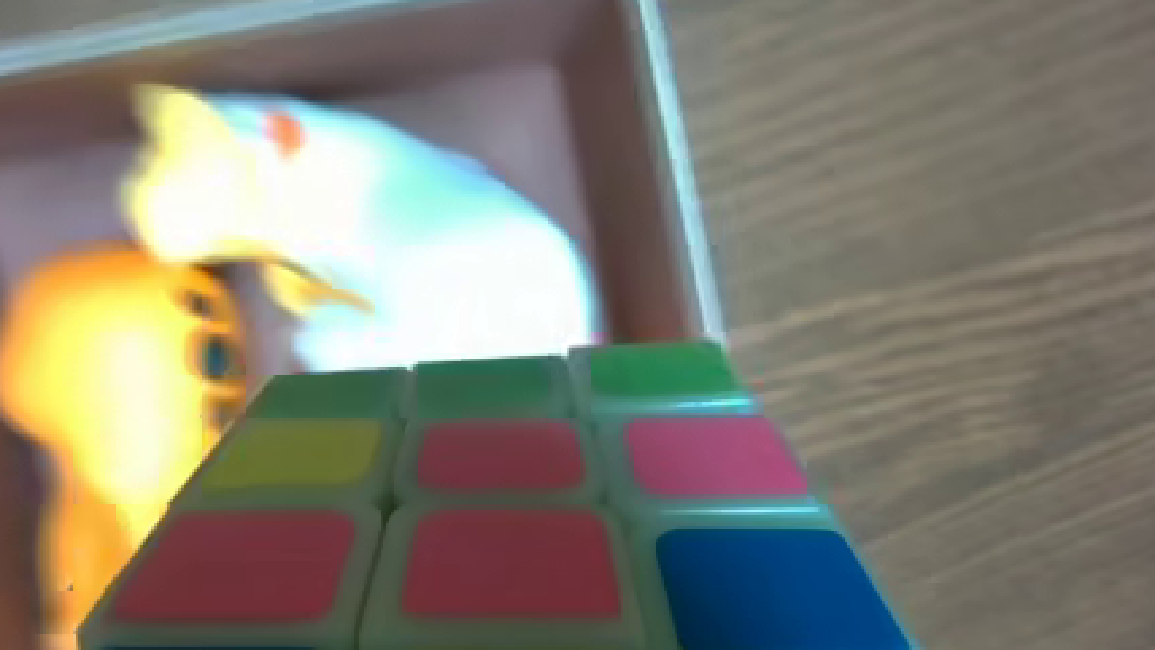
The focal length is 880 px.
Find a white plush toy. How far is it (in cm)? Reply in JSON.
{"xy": [416, 262], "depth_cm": 22.5}
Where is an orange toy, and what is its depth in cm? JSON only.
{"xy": [101, 384], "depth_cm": 21.7}
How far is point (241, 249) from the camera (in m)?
0.217
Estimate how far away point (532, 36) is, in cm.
25.2
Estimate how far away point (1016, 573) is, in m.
0.327
